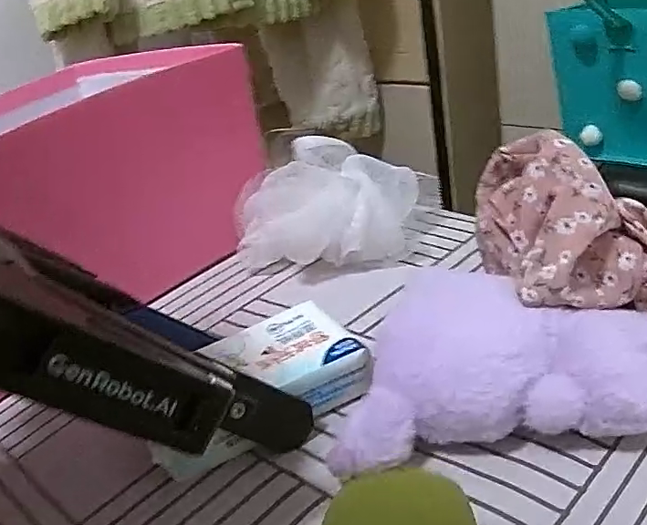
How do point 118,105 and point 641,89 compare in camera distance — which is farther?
point 641,89

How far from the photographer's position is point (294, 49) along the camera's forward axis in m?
1.204

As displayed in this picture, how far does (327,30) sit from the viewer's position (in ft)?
3.891

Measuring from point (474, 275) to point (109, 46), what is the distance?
899mm

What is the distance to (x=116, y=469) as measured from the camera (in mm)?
221

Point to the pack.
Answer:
(296, 366)

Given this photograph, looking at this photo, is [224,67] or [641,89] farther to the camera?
[641,89]

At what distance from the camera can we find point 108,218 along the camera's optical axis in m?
0.305

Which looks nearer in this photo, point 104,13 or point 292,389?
point 292,389

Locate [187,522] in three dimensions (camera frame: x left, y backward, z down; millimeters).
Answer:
(43, -194, 77)

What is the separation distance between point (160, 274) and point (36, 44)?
1340 mm

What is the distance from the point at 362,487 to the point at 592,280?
10.4cm

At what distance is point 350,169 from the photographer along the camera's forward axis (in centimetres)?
32.9

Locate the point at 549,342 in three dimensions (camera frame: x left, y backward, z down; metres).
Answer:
(-0.067, -0.192, 0.022)

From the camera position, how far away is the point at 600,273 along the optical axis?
198 mm

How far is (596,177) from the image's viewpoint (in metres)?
0.200

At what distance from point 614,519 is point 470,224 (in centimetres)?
20.5

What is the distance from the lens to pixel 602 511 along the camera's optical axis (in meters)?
0.168
